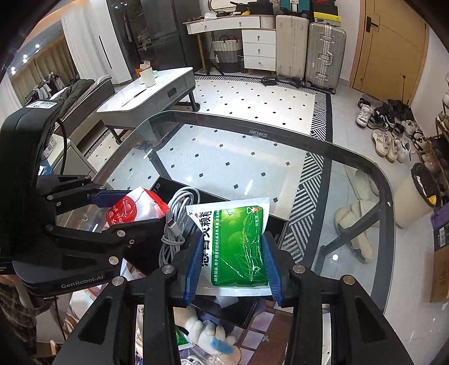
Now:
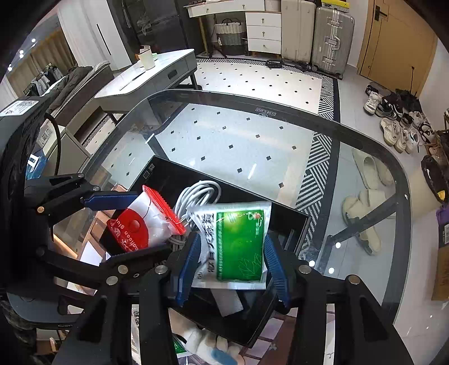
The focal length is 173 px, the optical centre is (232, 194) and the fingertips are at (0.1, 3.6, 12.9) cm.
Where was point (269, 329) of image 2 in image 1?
[262, 321]
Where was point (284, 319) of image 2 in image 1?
[275, 312]
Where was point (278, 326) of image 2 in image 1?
[270, 319]
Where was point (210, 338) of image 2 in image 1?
[210, 328]
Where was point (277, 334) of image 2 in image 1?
[269, 325]
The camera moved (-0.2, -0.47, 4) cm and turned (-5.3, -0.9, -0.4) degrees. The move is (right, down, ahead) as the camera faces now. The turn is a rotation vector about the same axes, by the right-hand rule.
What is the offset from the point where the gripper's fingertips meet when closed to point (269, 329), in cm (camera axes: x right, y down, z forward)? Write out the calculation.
In image 1: (262, 321)
Lens distortion: too large to triangulate
Depth ≈ 14.5 cm
Right of the camera ≈ 4.1 cm
Down from the camera ≈ 14.9 cm
From the fingertips = (right, down, depth) - fingertips = (4.1, 14.9, 14.5) - (0.1, 3.6, 12.9) = (4.0, 11.3, 1.6) cm
Would closing now pinch that exact spot? no
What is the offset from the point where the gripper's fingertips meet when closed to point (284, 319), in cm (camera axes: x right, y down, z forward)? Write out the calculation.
In image 1: (275, 312)
Lens distortion: too large to triangulate
Depth ≈ 14.8 cm
Right of the camera ≈ 5.7 cm
Down from the camera ≈ 13.8 cm
From the fingertips = (right, down, depth) - fingertips = (5.7, 13.8, 14.8) - (0.1, 3.6, 12.9) = (5.6, 10.2, 1.9) cm
Would closing now pinch that exact spot? no
